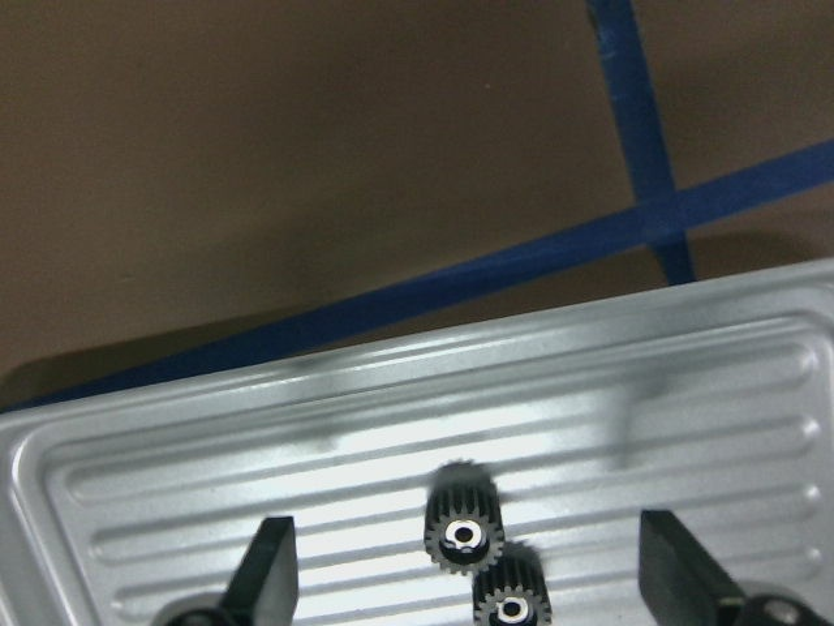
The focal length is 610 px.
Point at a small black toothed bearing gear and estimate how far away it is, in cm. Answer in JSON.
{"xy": [464, 531], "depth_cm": 16.8}
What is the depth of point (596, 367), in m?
0.162
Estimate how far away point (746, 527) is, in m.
0.172
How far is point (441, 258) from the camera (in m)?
0.158
